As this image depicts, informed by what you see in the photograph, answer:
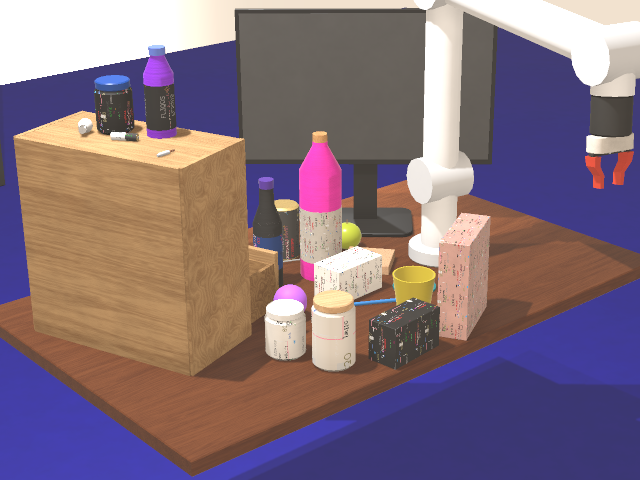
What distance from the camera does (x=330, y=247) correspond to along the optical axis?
2.56 metres

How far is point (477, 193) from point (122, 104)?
10.018 ft

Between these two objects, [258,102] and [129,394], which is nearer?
[129,394]

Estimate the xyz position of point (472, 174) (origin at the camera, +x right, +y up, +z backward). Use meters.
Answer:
(0.324, 0.139, -2.616)

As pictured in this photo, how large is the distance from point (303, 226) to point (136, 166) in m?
0.54

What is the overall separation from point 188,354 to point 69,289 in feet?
0.91

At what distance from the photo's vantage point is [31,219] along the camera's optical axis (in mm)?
2283

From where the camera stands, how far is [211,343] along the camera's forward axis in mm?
2240

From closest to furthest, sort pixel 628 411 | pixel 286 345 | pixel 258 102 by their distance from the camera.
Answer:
1. pixel 286 345
2. pixel 258 102
3. pixel 628 411

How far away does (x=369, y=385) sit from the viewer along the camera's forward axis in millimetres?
2174

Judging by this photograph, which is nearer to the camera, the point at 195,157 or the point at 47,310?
the point at 195,157

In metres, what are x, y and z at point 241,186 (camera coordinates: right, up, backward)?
(-0.142, 0.097, -2.230)

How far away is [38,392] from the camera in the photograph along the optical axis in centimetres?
357.6

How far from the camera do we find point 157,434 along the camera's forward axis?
2.02m

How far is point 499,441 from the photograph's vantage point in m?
3.30

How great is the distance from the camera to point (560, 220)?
15.769ft

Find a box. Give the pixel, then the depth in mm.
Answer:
(463, 275), 2278 mm

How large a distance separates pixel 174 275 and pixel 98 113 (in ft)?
1.11

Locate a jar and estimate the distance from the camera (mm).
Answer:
(333, 330), 2179 mm
